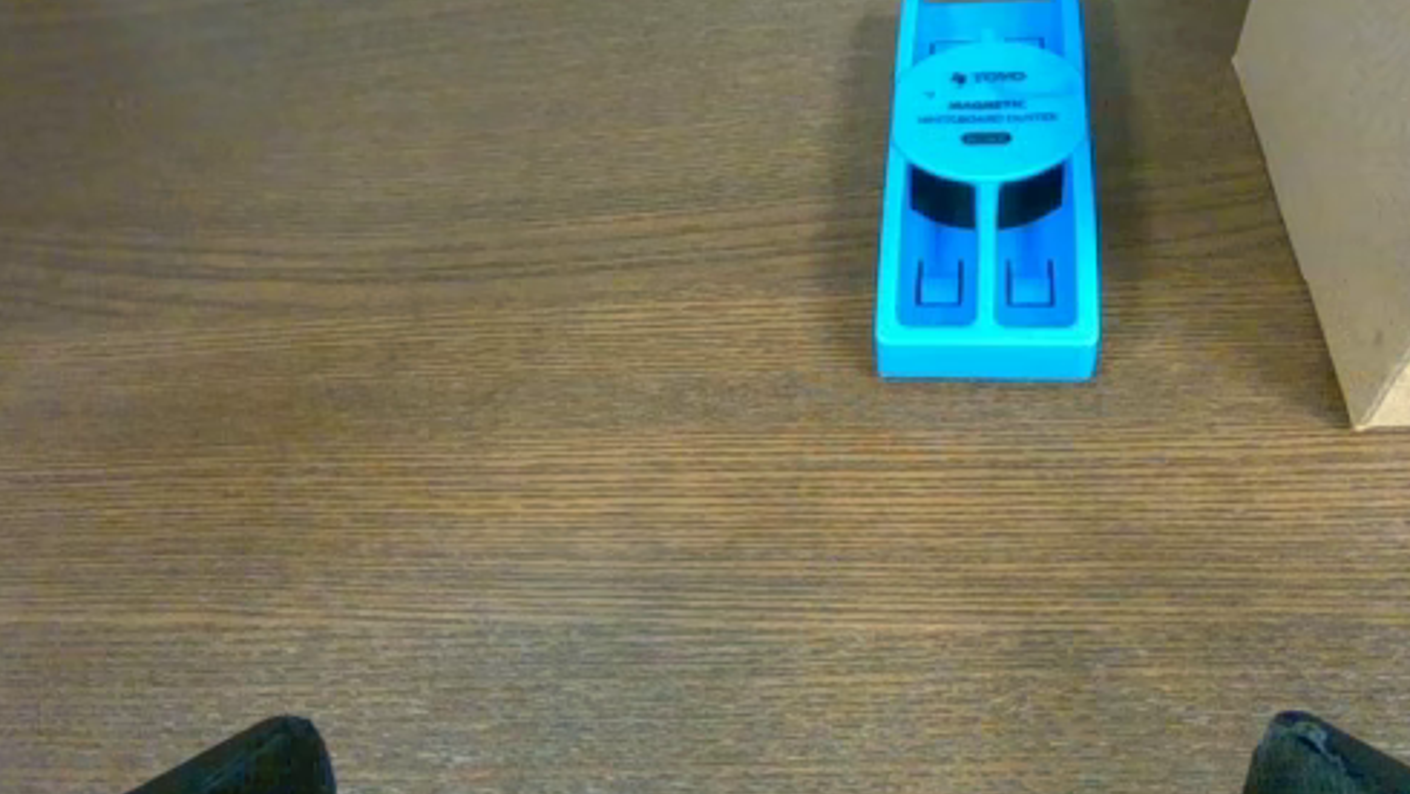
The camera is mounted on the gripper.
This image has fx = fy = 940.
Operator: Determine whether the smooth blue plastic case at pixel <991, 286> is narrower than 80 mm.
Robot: yes
